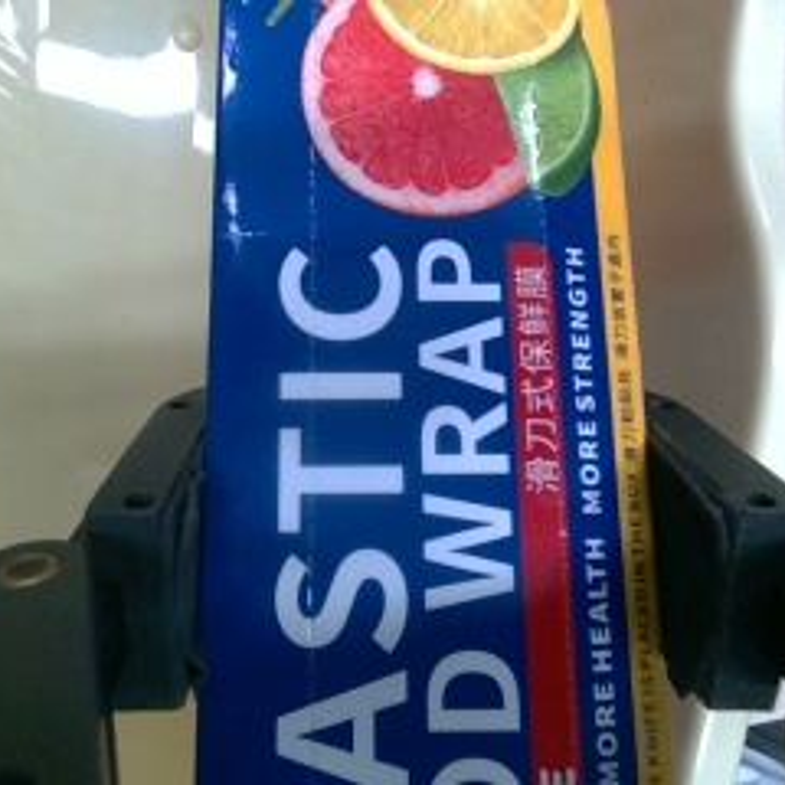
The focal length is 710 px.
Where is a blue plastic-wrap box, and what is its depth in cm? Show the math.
Pixel: (420, 410)
Endpoints: (207, 392), (642, 392)
Span in the image = 642 − 207 = 435 px
Actual span ≈ 5.1 cm
Depth = focal length × actual span / span in the image = 710 × 5.1 / 435 = 8.3 cm
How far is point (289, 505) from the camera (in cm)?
8.0
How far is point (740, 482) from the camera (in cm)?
7.5
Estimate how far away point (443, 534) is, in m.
0.08
